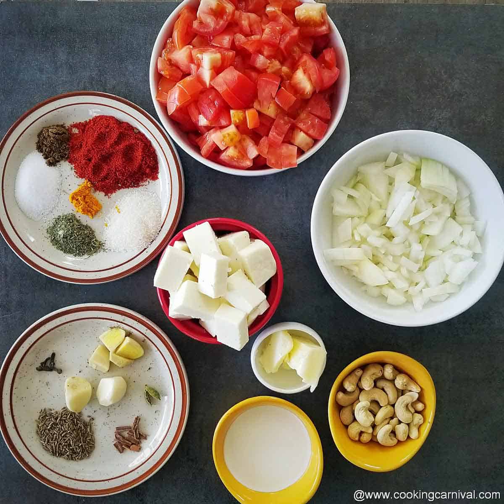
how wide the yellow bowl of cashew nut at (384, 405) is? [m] Somewhere near 0.097 metres.
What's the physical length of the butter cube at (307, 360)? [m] Somewhere around 0.048 metres.
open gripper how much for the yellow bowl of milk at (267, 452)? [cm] I'd put it at 10.2 centimetres.
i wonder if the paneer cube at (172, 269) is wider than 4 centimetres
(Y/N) N
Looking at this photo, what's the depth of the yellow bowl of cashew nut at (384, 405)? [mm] Roughly 642 millimetres from the viewpoint.
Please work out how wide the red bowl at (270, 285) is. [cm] 11.1 centimetres wide.
